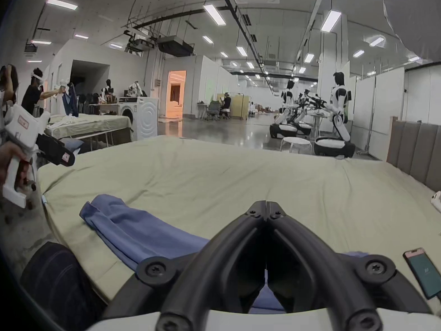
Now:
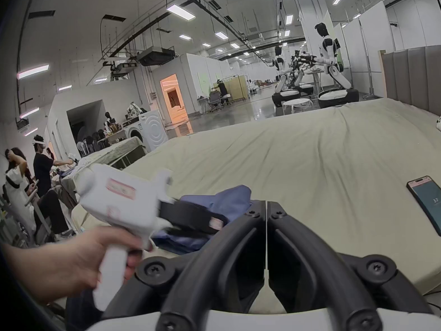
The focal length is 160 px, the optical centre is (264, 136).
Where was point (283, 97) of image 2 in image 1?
[280, 130]
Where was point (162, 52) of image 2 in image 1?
[182, 45]
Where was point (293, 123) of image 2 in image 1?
[296, 164]
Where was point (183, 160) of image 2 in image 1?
[173, 166]
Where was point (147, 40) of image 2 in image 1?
[172, 27]
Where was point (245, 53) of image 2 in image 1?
[257, 75]
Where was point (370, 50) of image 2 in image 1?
[377, 110]
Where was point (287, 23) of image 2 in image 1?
[306, 61]
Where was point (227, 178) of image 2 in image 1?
[224, 208]
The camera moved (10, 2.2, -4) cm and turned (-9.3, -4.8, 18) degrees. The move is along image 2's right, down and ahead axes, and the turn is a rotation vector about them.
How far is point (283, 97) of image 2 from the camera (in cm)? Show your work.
In image 1: (280, 130)
Lens distortion: small
Without the rotation = (280, 130) rotated by (9.3, 4.8, -18) degrees = (287, 97)
Disparity in x = 287 - 283 = 4 px, too small to triangulate
Estimated depth: about 396.5 cm
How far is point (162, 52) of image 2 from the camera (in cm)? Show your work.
In image 1: (182, 45)
Lens distortion: too large to triangulate
Estimated depth: about 552.5 cm
